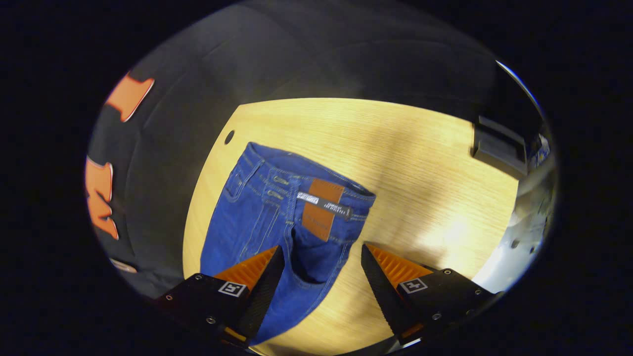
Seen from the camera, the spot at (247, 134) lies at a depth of 35 centimetres.
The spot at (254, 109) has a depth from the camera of 39 centimetres.
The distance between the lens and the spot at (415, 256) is 11 centimetres.
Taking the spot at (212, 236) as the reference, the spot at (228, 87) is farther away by 11 centimetres.
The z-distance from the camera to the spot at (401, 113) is 16 centimetres.
